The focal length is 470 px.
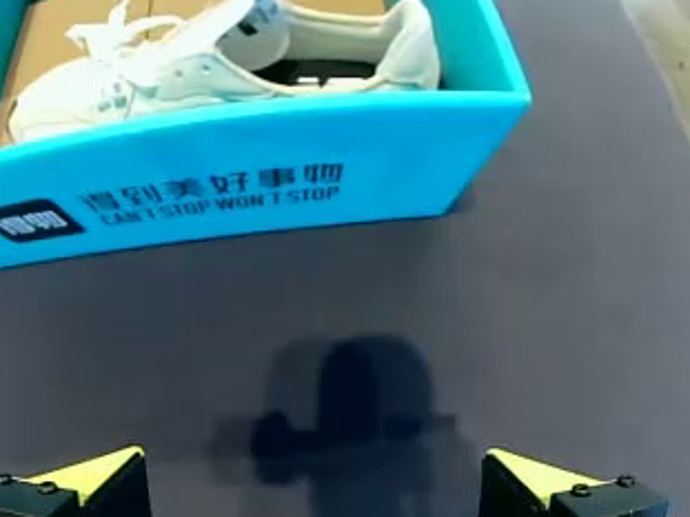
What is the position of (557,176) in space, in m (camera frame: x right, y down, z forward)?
(0.174, -0.069, 0.350)

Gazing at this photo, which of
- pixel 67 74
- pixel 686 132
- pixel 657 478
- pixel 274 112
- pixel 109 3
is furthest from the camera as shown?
pixel 686 132

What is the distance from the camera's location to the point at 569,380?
0.999 feet

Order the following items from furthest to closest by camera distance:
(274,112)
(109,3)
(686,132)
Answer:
(686,132) → (109,3) → (274,112)

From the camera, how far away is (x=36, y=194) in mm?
197

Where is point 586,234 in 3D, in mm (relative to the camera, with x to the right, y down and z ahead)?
(194, -22, 339)

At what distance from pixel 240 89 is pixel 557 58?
0.33m

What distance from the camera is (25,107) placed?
25.2cm

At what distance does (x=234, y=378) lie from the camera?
28.2 centimetres

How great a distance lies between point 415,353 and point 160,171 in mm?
193

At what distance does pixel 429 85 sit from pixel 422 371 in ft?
0.58

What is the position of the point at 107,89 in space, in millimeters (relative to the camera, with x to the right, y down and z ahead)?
(-135, -100, 232)

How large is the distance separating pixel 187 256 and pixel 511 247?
22.9 cm

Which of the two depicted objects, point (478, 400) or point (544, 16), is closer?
point (478, 400)

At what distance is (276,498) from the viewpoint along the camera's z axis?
26.4 cm

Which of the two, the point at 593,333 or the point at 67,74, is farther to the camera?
the point at 593,333

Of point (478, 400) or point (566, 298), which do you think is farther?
point (566, 298)

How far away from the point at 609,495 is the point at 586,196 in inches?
12.92

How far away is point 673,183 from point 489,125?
0.30 metres

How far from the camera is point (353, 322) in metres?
0.30

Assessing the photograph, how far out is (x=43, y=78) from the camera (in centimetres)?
26.0

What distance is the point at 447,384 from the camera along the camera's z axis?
295 millimetres

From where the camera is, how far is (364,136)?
0.21 m
